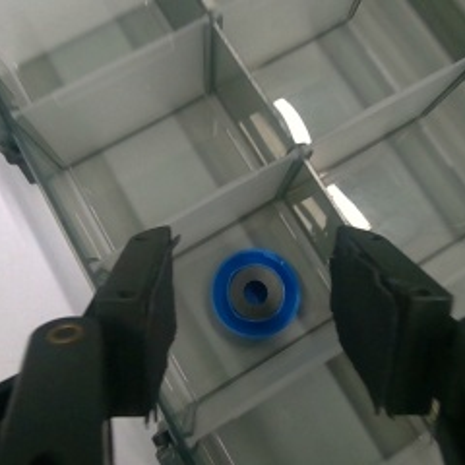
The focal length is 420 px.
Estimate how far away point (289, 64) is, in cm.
16.3
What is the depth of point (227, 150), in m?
0.16
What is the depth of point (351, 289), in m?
0.09
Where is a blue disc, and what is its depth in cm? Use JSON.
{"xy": [254, 287], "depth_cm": 14.2}
